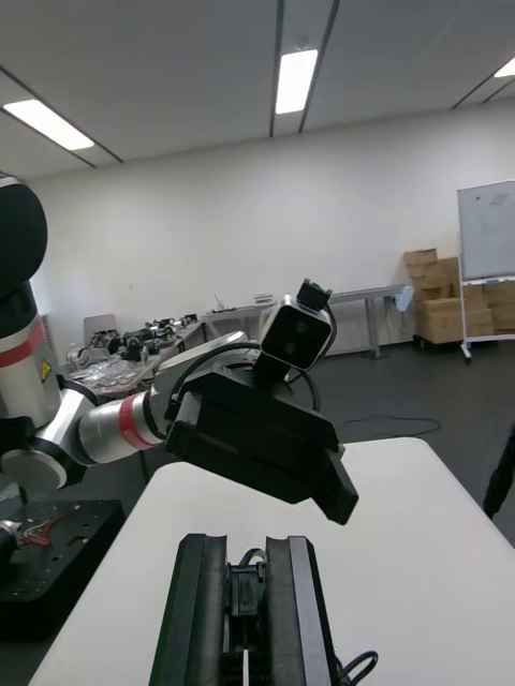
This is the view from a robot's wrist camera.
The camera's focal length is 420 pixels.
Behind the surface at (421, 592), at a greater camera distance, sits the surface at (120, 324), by 456 cm.
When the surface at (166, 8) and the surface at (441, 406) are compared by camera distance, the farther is the surface at (441, 406).
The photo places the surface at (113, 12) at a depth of 243 cm.
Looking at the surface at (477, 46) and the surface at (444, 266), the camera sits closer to the surface at (477, 46).
